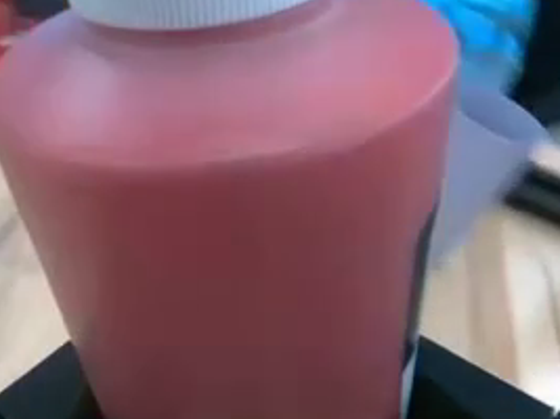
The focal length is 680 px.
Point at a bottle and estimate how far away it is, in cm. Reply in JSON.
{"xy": [219, 202], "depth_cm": 5.6}
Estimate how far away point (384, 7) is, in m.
0.065
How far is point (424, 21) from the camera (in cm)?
6.5
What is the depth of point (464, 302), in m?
0.531
